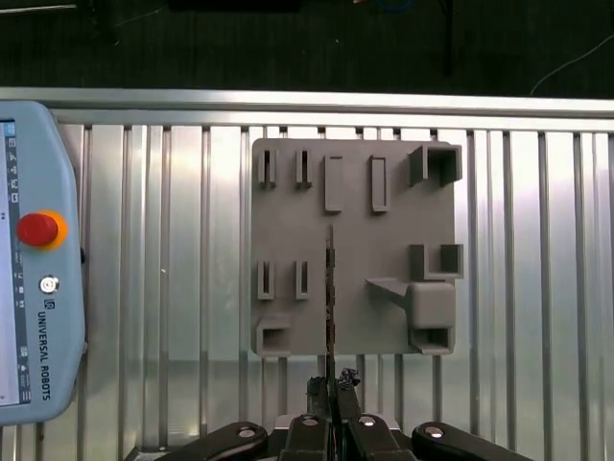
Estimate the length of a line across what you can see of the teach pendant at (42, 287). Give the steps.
Real size ≈ 28.9 cm
Endpoints: (42, 105), (42, 421)
Size in pixels = 421 - 105 = 316 px
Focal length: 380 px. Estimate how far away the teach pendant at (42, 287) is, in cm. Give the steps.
Depth = focal length · real size / size in pixels = 380 · 28.9 / 316 = 34.8 cm
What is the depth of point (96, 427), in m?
0.37
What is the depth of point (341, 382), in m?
0.15
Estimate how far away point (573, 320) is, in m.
0.40
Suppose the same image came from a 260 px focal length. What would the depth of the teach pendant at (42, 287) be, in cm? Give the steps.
Depth = focal length · real size / size in pixels = 260 · 28.9 / 316 = 23.8 cm
